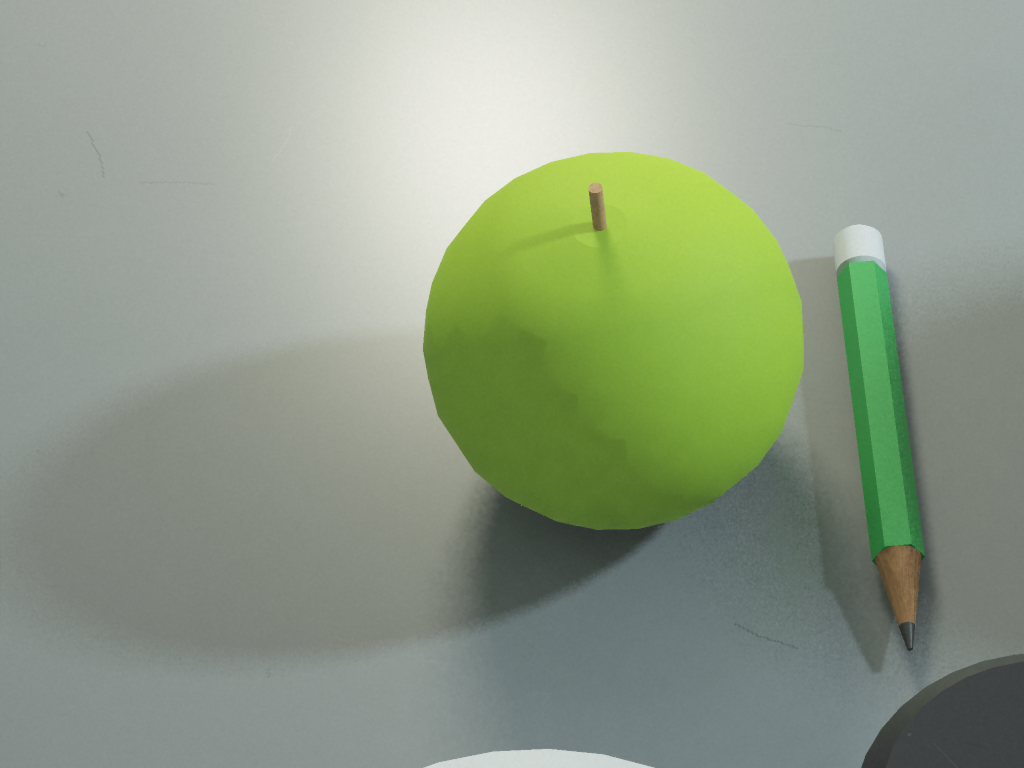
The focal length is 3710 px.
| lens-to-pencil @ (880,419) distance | 69.7cm. |
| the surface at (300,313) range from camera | 73.9cm. |
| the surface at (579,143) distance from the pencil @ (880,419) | 10.1cm. |
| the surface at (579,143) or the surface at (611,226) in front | The surface at (611,226). |
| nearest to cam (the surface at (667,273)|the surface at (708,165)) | The surface at (667,273). |
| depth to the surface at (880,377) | 70.3cm. |
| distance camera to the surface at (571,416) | 65.4cm. |
